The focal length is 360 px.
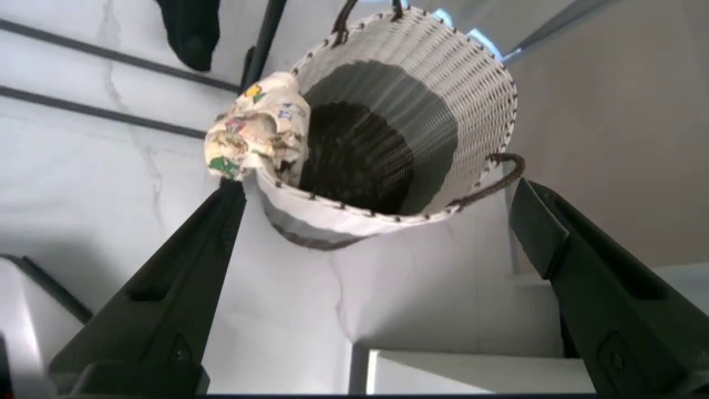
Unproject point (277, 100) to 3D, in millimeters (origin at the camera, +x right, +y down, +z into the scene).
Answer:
(-87, -119, 437)

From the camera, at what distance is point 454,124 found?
786 millimetres

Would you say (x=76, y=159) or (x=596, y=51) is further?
(x=596, y=51)

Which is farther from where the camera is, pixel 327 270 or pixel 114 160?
pixel 327 270

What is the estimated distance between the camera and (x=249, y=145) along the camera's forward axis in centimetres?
43.4

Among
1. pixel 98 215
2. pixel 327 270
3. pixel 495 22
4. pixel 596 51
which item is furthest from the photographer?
pixel 495 22

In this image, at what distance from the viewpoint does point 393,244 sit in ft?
3.19

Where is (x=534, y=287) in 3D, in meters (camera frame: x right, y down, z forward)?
(0.613, 0.297, 1.163)

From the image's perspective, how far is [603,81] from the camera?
101.0cm

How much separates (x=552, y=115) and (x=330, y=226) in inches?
37.06

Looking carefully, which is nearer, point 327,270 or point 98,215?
point 98,215

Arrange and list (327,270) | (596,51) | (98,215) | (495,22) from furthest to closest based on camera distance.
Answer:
(495,22) > (596,51) > (327,270) > (98,215)

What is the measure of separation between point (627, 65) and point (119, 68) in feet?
4.23

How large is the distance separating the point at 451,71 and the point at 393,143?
0.801 ft

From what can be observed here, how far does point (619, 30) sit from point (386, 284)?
977mm

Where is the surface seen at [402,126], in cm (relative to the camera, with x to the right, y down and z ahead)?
(13.2, -17.4, 87.5)

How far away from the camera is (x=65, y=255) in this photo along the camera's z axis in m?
0.67

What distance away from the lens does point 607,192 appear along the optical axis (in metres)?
0.95

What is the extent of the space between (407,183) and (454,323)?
0.45 m

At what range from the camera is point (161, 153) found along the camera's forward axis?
781 mm

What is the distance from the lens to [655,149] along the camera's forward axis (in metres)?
0.87

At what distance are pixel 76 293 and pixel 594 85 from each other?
54.36 inches

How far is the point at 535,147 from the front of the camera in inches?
45.65
